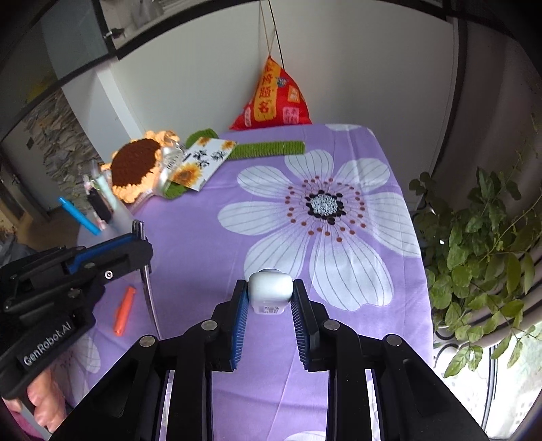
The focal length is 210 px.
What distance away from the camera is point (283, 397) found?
0.444 feet

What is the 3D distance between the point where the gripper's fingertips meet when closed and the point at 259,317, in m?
0.071

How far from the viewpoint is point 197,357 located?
59mm

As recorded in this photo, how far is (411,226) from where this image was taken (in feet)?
0.671

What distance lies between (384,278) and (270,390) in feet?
0.490

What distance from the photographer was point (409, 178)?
657 millimetres

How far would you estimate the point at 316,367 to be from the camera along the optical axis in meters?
0.067

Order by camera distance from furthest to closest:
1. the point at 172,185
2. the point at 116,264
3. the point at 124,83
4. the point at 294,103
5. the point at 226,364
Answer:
1. the point at 124,83
2. the point at 294,103
3. the point at 172,185
4. the point at 116,264
5. the point at 226,364

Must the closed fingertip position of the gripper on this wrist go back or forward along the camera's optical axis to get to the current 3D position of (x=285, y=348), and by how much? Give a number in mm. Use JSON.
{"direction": "forward", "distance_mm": 33}

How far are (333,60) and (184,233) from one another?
1.768 ft

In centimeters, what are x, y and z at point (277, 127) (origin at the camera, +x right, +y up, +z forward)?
(1.7, 20.8, 37.9)

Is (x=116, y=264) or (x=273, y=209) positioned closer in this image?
(x=116, y=264)

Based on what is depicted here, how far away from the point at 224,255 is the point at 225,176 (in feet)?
0.466

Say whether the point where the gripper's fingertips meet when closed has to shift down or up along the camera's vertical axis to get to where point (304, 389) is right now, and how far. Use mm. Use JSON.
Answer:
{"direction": "down", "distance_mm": 96}

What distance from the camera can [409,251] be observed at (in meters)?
0.189

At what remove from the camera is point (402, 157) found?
1.935ft

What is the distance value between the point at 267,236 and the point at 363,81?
522 millimetres

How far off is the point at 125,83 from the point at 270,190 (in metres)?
0.662

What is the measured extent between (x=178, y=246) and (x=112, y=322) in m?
0.145

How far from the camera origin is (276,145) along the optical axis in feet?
1.016

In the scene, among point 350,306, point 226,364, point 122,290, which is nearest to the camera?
point 226,364

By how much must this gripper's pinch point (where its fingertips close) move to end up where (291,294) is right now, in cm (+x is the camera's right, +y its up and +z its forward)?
(1.1, 0.3, -2.2)

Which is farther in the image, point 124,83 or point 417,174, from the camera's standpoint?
point 417,174

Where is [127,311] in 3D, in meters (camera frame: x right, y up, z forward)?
(-0.175, -0.099, 0.202)

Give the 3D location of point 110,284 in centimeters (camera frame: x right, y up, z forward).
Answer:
(-23.3, -7.7, 23.6)

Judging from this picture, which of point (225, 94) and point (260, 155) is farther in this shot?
point (225, 94)

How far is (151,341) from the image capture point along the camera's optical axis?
0.064 metres
